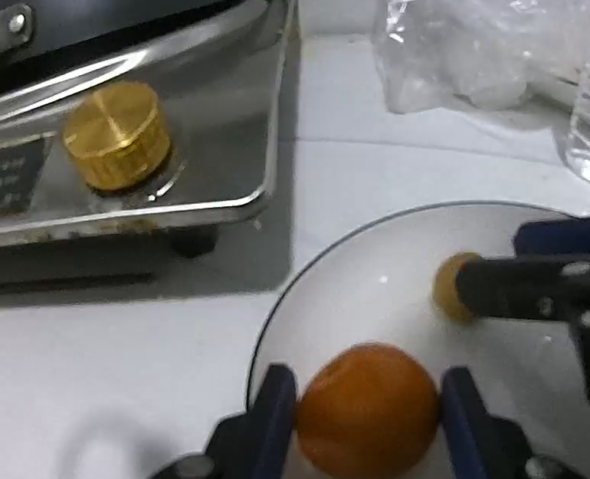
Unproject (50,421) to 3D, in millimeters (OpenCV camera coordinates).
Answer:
(-106, 73, 168)

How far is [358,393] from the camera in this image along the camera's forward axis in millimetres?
107

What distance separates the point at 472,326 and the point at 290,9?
0.263 m

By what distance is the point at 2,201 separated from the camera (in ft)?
0.573

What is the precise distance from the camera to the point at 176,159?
0.171 meters

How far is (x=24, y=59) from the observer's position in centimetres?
24.5

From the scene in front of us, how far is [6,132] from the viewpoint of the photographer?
20.5cm

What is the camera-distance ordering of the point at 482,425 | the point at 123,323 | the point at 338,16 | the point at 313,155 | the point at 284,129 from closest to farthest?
the point at 482,425 < the point at 123,323 < the point at 313,155 < the point at 284,129 < the point at 338,16

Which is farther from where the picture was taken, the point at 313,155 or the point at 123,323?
the point at 313,155

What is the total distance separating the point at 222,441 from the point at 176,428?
8.4 cm

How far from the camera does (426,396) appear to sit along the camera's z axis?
0.110m

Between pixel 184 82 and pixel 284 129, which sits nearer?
pixel 184 82

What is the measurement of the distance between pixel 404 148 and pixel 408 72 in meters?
0.075

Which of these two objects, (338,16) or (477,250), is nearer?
(477,250)

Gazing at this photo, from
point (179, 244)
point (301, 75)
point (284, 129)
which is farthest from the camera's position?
point (301, 75)

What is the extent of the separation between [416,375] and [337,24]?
513 mm

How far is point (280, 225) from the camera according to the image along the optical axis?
0.249 m

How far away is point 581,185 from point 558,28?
0.328 feet

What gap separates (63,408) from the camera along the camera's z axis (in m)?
0.172

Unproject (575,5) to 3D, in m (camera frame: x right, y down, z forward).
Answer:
(0.158, -0.142, 0.215)

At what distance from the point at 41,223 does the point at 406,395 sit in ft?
0.479

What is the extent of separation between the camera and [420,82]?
0.336 meters

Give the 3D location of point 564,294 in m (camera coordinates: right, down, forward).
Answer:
(0.061, 0.012, 0.094)
